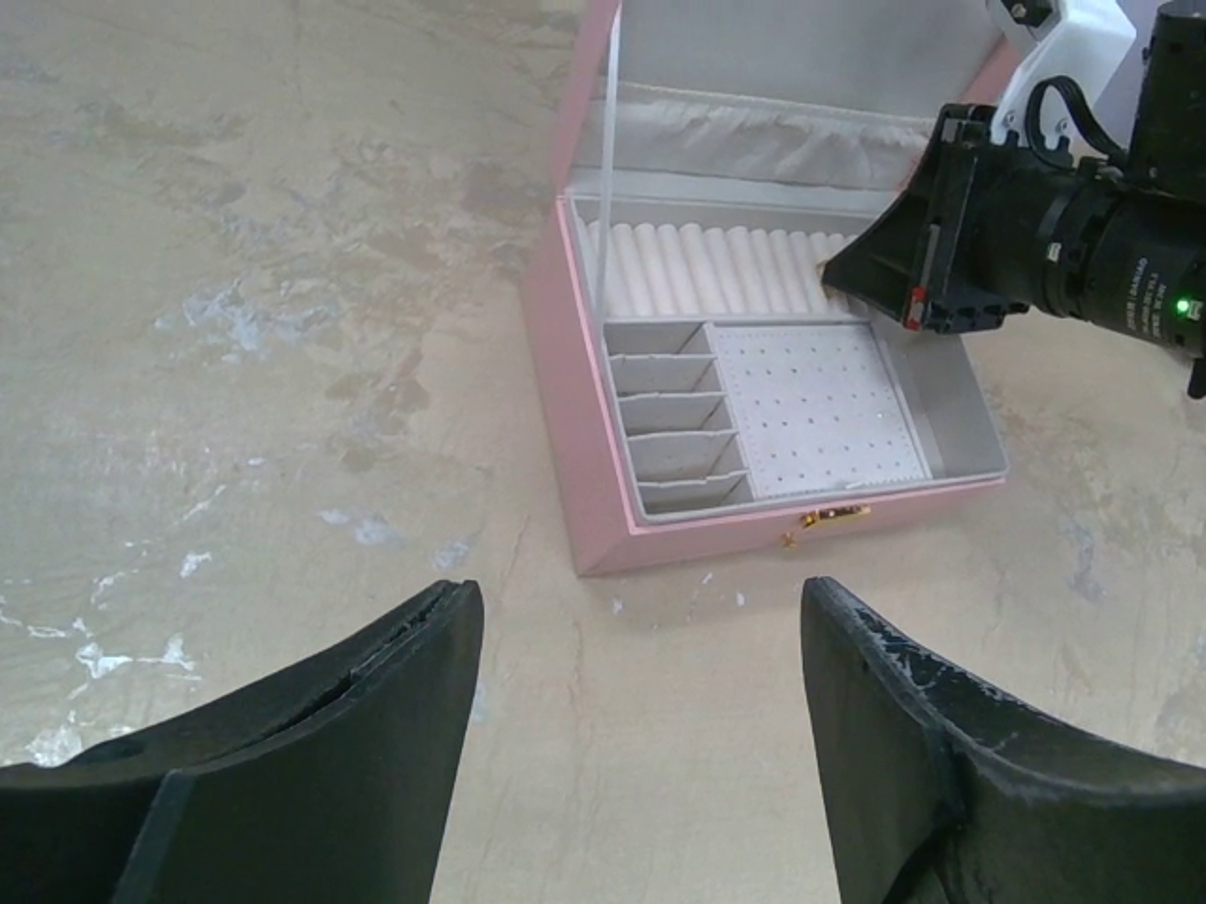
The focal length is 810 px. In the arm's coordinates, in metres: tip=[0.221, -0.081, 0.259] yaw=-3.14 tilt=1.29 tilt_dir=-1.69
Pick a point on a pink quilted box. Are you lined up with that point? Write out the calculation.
Pink quilted box: at (765, 422)
Where the gripper would land if lowered vertically: (440, 732)
Offset right in the picture ≈ 0.126 m
Offset up in the picture ≈ 0.144 m
Picture right, in the arm's axes = (cos(yaw), sin(yaw)) = (cos(-3.14), sin(-3.14)) = (-1.000, -0.002)
Picture up, in the arm's axes = (-sin(yaw), cos(yaw)) = (0.002, -1.000)
Move = offset right × picture right + offset up × picture up = 0.126 × (-1.000, -0.002) + 0.144 × (0.002, -1.000) = (-0.126, -0.144) m
Goal = tip + move = (0.221, -0.081) + (-0.126, -0.144) = (0.095, -0.225) m
Length of the move = √((-0.126)² + (-0.144)²) = 0.191 m
Lined up (within 0.02 m)? 0.191 ≥ 0.02, so no
